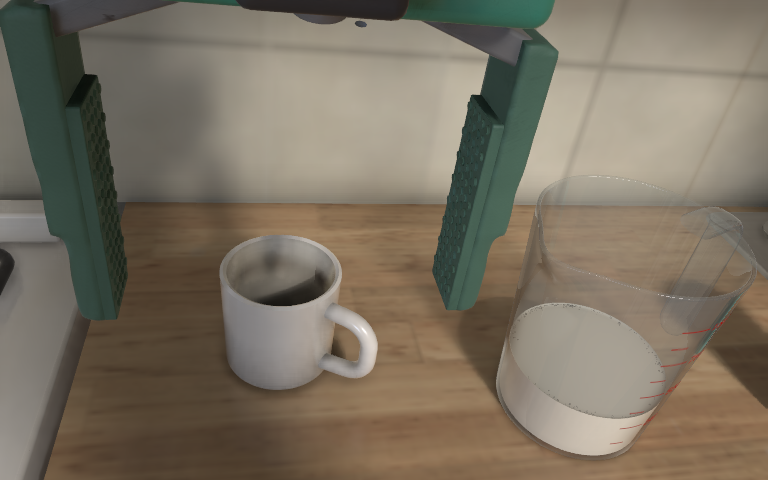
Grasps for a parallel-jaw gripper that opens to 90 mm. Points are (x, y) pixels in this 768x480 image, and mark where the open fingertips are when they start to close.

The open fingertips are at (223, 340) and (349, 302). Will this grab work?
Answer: Yes

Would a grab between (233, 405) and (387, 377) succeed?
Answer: No

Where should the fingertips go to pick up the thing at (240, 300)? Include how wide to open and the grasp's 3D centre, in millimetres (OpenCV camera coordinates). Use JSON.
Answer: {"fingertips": [[219, 338], [350, 300]], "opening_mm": 90, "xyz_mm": [-62, 50, 390]}

